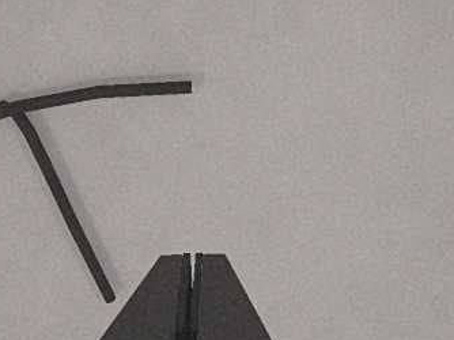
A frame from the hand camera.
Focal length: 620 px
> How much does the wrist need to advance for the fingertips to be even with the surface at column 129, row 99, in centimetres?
Estimated 9.8 cm.
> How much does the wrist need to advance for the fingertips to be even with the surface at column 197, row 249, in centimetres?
Estimated 9.5 cm.
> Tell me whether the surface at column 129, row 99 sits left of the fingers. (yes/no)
Yes.
